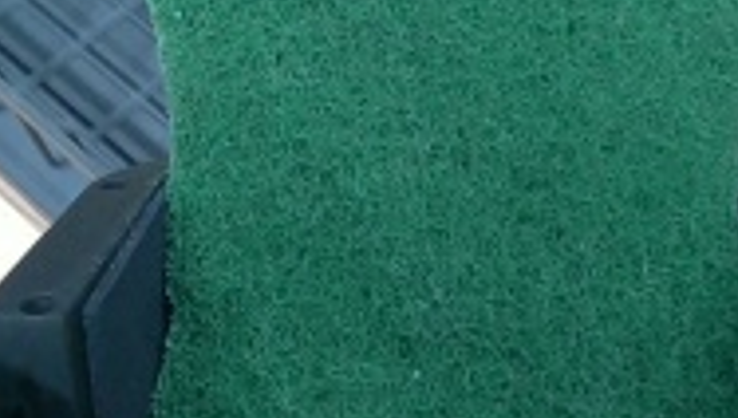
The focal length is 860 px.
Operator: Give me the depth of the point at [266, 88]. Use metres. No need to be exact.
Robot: 0.08 m
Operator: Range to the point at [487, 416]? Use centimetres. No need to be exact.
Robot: 8 cm
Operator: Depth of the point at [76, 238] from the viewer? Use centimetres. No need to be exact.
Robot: 8 cm
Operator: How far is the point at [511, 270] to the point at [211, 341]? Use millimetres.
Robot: 30 mm
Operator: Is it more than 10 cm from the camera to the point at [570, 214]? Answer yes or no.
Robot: no
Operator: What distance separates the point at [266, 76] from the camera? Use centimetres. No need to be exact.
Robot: 8 cm
